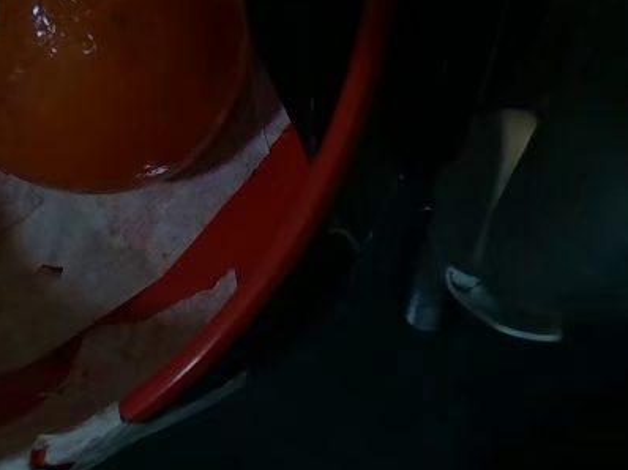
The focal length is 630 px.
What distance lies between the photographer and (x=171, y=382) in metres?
0.067

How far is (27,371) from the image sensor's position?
0.415 ft

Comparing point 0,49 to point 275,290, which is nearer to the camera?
point 275,290

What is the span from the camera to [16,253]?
0.468 ft

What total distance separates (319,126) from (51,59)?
5.5cm

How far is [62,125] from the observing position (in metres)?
0.104

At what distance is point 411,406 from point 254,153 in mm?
503

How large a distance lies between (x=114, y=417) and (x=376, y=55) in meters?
0.049

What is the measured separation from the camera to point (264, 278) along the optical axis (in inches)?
2.47

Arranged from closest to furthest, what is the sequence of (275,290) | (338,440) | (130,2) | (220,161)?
(275,290)
(130,2)
(220,161)
(338,440)

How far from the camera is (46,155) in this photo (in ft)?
0.357

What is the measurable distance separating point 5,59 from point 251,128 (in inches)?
1.76

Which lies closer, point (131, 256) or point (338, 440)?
point (131, 256)

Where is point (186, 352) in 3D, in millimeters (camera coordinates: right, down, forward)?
(-14, 13, 67)

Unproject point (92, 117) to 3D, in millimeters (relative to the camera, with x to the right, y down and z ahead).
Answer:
(-36, -19, 103)

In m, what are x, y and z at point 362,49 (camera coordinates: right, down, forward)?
(0.005, -0.018, 0.061)

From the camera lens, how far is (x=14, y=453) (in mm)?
78

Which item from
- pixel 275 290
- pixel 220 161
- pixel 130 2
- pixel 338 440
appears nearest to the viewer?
pixel 275 290

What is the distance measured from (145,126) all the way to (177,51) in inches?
0.55

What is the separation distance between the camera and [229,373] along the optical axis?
7.2 centimetres

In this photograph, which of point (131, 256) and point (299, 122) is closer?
point (299, 122)

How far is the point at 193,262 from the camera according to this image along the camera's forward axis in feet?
0.414
